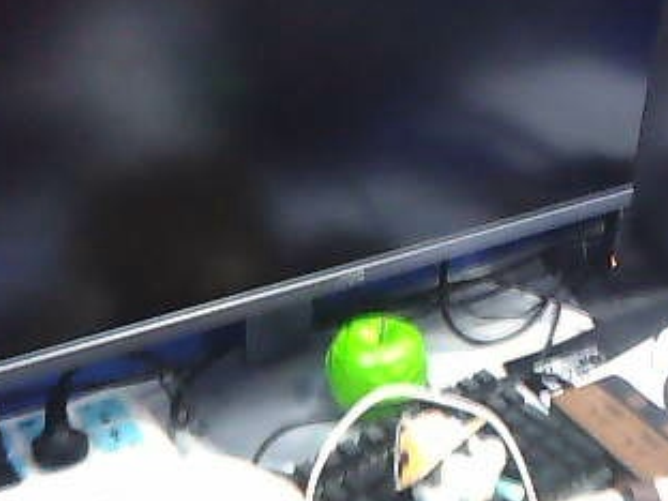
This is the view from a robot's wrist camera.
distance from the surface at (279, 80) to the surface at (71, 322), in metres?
0.200
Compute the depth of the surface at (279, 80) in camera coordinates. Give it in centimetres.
62.7
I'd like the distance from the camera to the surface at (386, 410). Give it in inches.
29.3
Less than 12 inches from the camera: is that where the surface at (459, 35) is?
no
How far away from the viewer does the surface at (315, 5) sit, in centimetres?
62.1
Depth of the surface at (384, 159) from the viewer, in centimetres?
69.9
